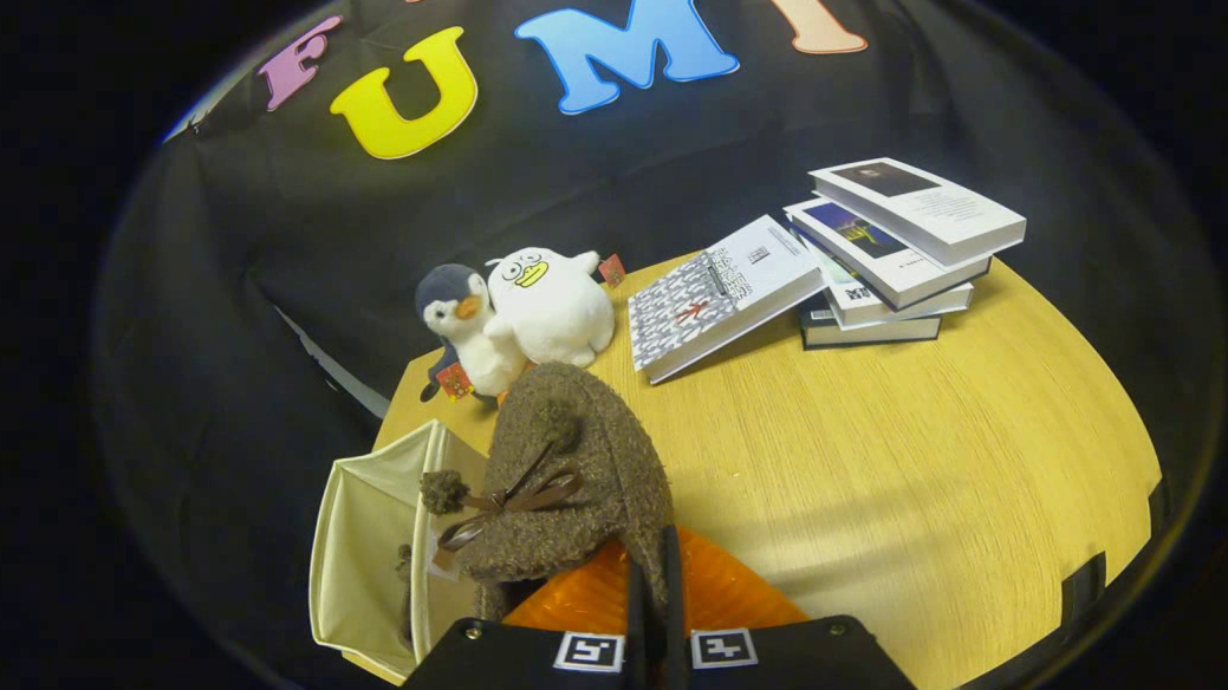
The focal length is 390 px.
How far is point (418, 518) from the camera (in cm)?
21.9
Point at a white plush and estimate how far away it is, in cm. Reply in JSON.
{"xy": [552, 304], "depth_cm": 47.9}
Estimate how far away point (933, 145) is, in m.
0.52
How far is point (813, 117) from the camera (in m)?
0.53
